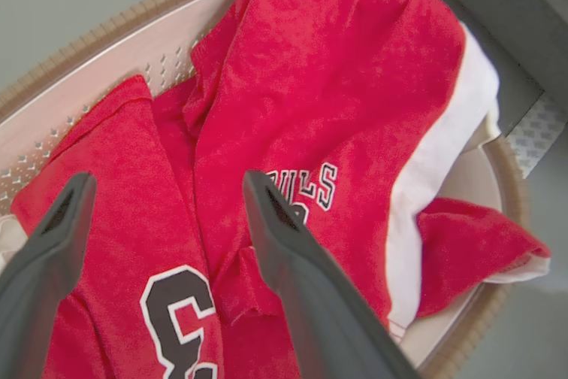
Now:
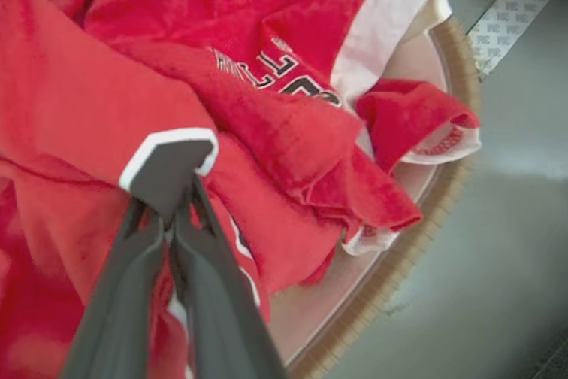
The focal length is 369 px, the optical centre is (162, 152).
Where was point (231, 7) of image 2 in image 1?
[307, 109]
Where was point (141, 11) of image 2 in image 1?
[242, 105]
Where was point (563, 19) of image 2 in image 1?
out of view
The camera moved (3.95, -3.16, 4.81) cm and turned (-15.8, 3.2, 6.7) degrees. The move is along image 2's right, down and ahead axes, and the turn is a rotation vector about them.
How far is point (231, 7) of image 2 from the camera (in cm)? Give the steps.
Same point in image 1: (307, 109)
Lens distortion: small
With the camera's turn undone = (307, 109) rotated by (15.8, -3.2, -6.7) degrees = (282, -15)
Parallax in x = 282 - 231 = 51 px
Pixels from centre = 282 - 162 = 120 px
Depth = (focal length * move right - pixels from centre * move ahead) / parallax = (369 * 3.95 - 120 * 4.81) / 51 = (1457.55 - 577.2) / 51 = 880.35 / 51 = 17.3 cm
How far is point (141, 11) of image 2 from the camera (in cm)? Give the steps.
Same point in image 1: (242, 105)
Lens distortion: small
With the camera's turn undone = (242, 105) rotated by (15.8, -3.2, -6.7) degrees = (213, -13)
Parallax in x = 213 - 141 = 72 px
Pixels from centre = 213 - 162 = 51 px
Depth = (focal length * move right - pixels from centre * move ahead) / parallax = (369 * 3.95 - 51 * 4.81) / 72 = (1457.55 - 245.31) / 72 = 1212.24 / 72 = 16.8 cm
